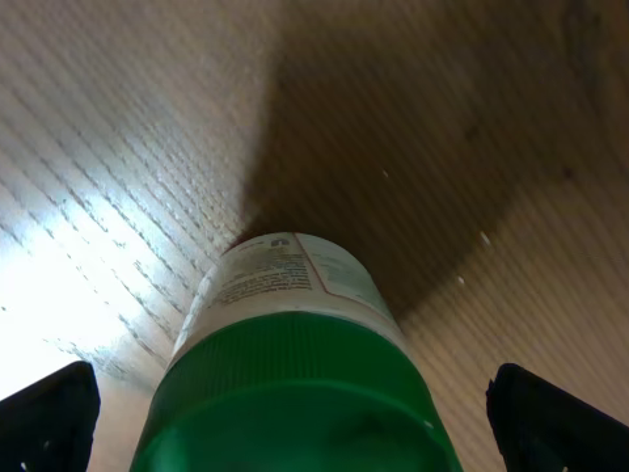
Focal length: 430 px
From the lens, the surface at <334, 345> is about 8.1 cm away.
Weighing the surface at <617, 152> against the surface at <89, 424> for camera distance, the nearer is the surface at <89, 424>.
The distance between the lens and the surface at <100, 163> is 13.5 cm.
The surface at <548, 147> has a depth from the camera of 14.7 cm.
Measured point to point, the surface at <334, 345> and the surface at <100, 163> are 10.2 cm apart.
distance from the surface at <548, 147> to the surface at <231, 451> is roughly 13.7 cm
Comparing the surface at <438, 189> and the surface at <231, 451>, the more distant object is the surface at <438, 189>.
